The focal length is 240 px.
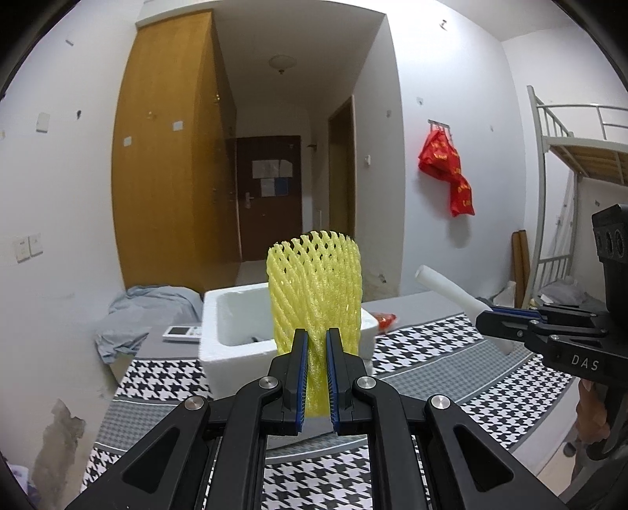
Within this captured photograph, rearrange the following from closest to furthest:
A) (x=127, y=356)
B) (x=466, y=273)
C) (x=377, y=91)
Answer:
(x=127, y=356) → (x=377, y=91) → (x=466, y=273)

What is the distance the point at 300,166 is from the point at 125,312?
10.909ft

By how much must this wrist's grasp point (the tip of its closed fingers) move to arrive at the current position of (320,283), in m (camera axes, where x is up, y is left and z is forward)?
(0.029, -0.003, 0.004)

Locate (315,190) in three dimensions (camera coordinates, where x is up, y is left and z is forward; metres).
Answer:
(1.245, 0.005, 3.504)

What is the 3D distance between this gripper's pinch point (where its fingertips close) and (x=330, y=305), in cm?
1.9

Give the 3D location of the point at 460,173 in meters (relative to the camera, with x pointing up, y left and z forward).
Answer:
(0.651, -0.949, 1.286)

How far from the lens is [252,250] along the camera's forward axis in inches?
150.91

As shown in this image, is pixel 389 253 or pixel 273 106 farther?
pixel 273 106

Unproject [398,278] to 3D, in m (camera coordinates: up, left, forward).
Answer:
(-0.038, -0.552, 1.557)

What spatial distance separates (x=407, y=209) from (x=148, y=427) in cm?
154.3

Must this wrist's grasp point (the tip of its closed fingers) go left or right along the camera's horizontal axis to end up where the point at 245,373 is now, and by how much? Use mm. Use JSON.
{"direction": "left", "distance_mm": 61}

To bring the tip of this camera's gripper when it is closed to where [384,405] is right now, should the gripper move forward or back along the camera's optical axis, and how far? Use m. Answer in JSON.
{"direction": "back", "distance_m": 0.064}

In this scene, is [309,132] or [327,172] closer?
[327,172]

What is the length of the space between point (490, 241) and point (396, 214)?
3.152 ft

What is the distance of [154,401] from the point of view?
0.289 metres

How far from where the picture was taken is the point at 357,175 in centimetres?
200.9

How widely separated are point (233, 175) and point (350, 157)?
1820 millimetres

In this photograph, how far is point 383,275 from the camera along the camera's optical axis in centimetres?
176.1

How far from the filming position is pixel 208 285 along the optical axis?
150.2cm

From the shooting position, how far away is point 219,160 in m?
1.968

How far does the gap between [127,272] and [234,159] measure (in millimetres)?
2636

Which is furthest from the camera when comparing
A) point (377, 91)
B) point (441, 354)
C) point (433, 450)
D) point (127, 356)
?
point (377, 91)

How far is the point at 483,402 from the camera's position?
27.0cm

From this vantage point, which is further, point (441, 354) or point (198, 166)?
point (198, 166)

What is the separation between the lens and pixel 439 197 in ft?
4.638

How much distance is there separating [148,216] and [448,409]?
1.554 m

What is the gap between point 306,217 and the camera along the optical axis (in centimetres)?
388.3
